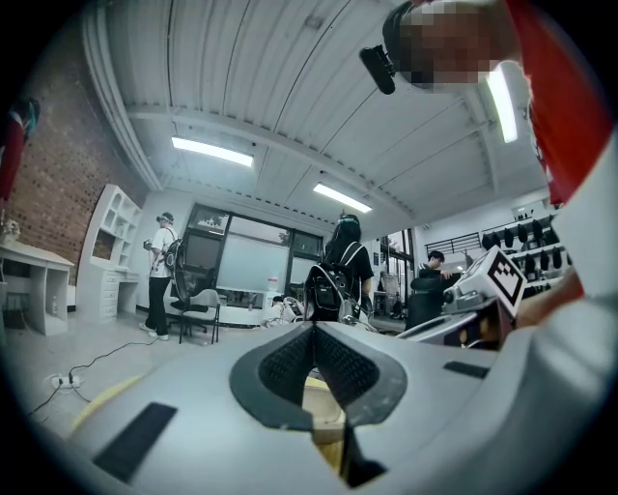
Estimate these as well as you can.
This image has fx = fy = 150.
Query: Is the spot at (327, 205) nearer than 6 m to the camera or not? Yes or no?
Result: Yes.
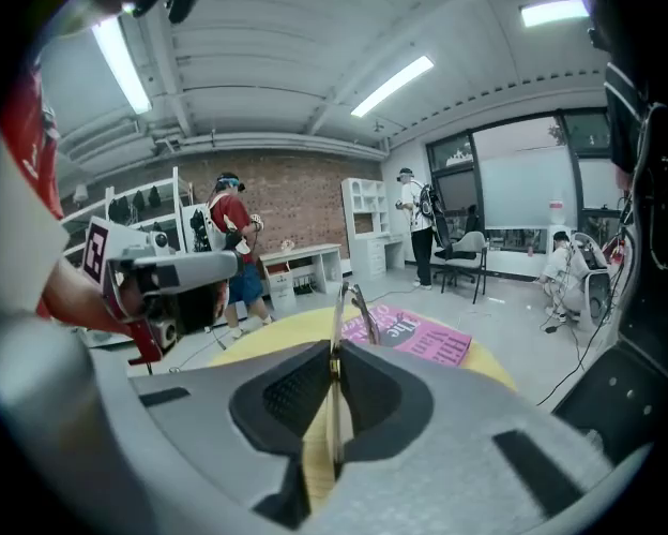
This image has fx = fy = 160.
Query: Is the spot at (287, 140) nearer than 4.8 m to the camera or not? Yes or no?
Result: Yes.
